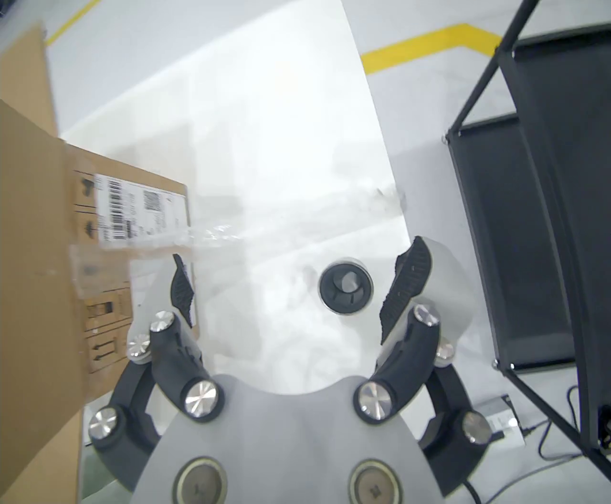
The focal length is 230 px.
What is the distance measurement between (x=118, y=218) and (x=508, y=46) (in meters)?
0.709

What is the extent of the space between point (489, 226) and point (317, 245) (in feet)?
2.403

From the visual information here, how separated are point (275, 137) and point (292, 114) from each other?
1.49 inches

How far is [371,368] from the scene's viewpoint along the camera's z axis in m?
0.272

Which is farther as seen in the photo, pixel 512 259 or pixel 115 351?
pixel 512 259

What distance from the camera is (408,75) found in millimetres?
823

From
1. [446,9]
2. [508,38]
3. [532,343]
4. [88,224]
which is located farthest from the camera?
[446,9]

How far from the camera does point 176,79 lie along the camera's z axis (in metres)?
0.364

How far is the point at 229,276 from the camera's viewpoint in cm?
32.9

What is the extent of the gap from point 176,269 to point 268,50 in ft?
1.174

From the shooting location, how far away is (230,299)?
328 millimetres

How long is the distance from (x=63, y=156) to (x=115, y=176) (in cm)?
5.0

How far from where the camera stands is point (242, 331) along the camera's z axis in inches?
12.70

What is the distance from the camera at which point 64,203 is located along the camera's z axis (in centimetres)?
18.3

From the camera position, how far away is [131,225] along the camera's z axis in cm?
24.7

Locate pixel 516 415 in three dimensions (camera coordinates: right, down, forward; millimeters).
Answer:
(738, 577, 657)

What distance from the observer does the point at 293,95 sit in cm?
30.2

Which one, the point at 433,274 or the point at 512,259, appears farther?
the point at 512,259

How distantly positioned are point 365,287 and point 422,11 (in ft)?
3.954

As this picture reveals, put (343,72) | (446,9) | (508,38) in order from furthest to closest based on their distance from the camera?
(446,9), (508,38), (343,72)

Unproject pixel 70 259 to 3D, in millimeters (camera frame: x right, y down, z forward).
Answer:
(-189, 15, 183)

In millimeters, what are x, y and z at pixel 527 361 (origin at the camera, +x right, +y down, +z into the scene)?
(751, 383, 654)

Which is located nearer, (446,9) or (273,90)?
(273,90)
